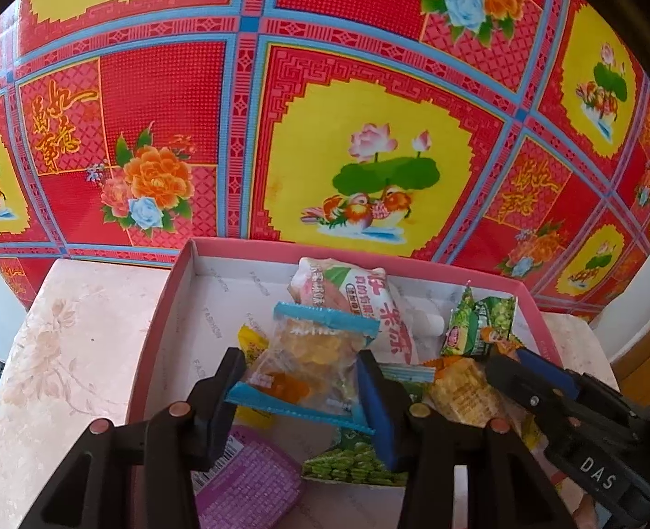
From the viewpoint, the surface at (464, 364) is farther than the surface at (69, 386) by approximately 60 millimeters.
From the viewpoint, the surface at (283, 253) is farther than the surface at (520, 383) by approximately 62 millimeters.
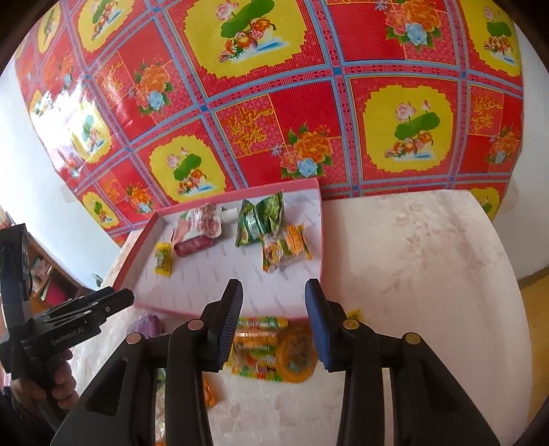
From the viewpoint, the surface at (179, 138) is farther than the surface at (383, 359) by approximately 172 millimeters.
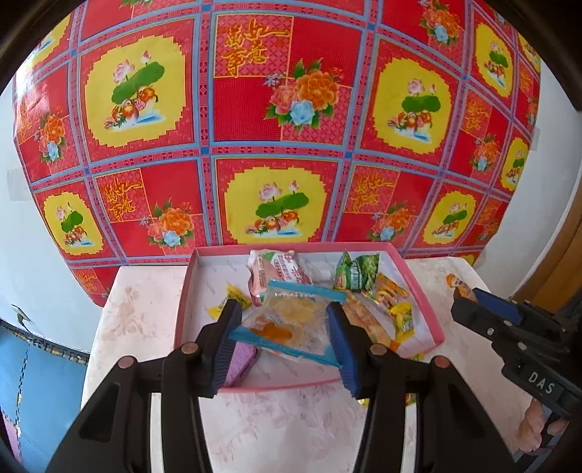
From the viewpoint, the surface at (384, 237) is farther than the surface at (251, 95) by approximately 141 millimeters.
